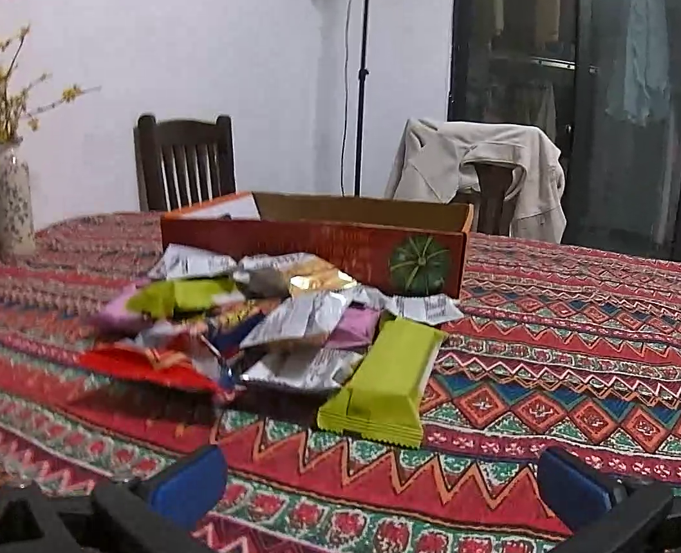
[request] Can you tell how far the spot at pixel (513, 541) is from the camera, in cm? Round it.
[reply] Around 16 cm.
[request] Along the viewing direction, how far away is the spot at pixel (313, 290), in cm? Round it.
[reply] I'd say 36 cm.
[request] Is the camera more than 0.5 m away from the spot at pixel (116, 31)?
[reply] yes
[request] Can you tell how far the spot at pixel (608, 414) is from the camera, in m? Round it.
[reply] I'd estimate 0.25 m.
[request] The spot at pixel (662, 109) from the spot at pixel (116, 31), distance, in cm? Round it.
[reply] The distance is about 249 cm.
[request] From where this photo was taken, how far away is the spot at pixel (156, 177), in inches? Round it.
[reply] Roughly 43 in from the viewpoint.
